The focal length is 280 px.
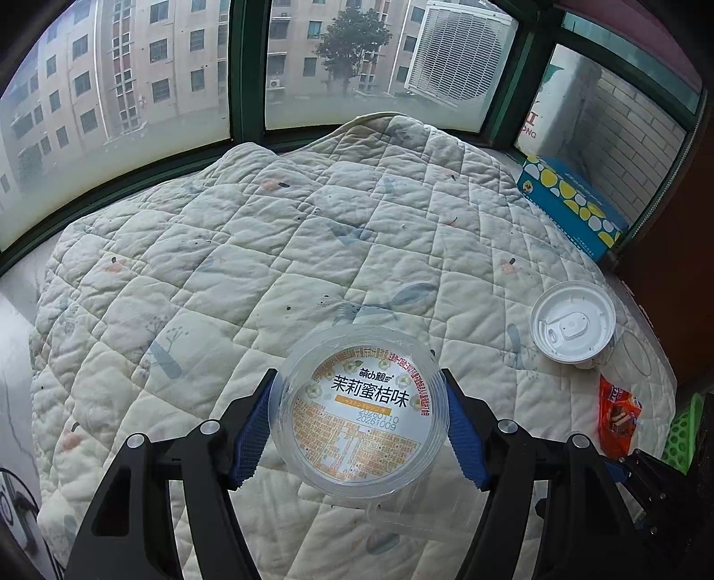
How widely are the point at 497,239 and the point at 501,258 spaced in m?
0.04

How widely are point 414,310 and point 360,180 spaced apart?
0.21m

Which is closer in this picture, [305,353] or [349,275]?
[305,353]

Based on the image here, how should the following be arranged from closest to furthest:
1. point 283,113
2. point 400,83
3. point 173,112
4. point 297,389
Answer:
point 297,389 < point 173,112 < point 283,113 < point 400,83

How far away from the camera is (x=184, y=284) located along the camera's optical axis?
214mm

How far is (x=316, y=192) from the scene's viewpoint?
30.7 centimetres

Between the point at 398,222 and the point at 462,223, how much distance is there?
0.09m

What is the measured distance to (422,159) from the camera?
0.41m

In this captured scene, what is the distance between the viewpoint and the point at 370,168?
1.219 ft

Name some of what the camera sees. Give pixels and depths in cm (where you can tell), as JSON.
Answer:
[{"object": "clear round jelly cup", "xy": [361, 410]}, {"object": "green perforated basket", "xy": [682, 437]}, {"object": "blue tissue box", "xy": [575, 205], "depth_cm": 33.7}]

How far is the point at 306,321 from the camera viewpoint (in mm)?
213

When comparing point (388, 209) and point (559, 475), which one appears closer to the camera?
point (559, 475)

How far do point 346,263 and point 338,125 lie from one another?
0.35 meters

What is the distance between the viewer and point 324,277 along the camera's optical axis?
0.792 feet

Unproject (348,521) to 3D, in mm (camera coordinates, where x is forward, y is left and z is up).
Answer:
(133, 5, -137)

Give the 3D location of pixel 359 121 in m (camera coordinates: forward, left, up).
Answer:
(0.380, -0.005, 0.300)

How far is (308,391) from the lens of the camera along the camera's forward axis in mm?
107

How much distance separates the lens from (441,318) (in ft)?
0.77
